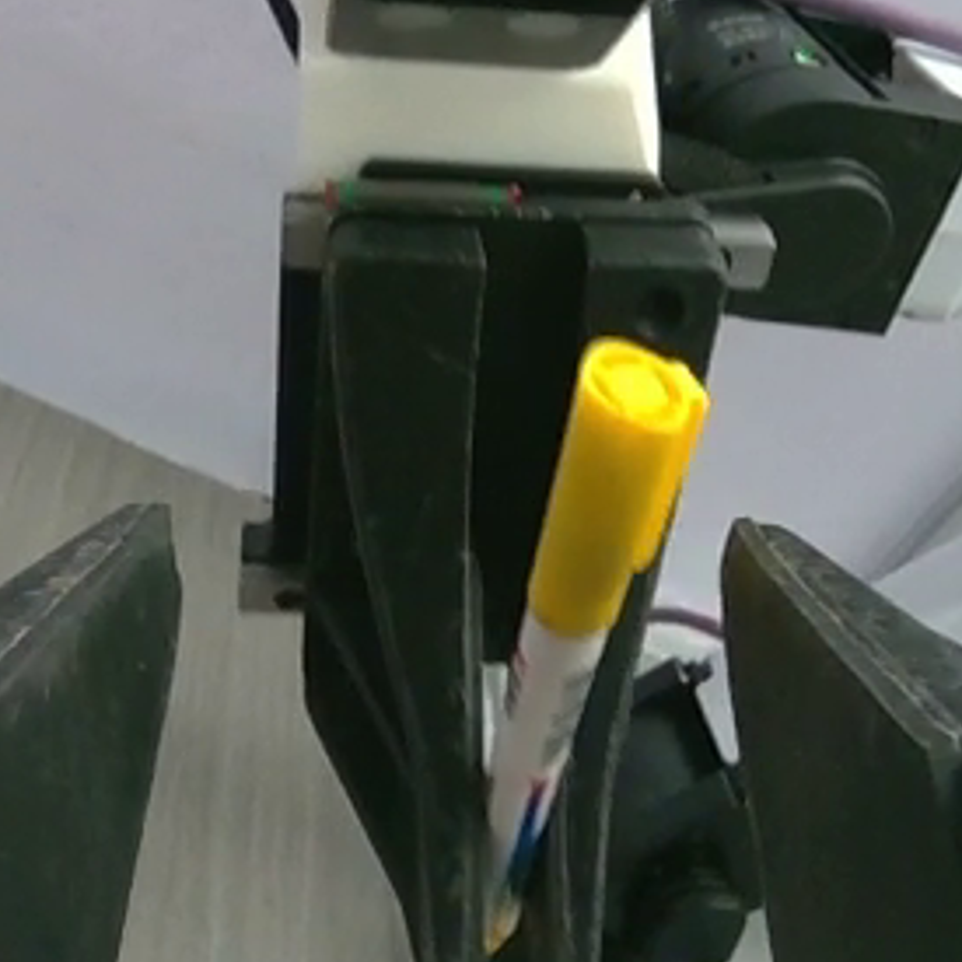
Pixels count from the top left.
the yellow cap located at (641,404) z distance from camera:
138 mm
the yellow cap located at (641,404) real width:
13 mm
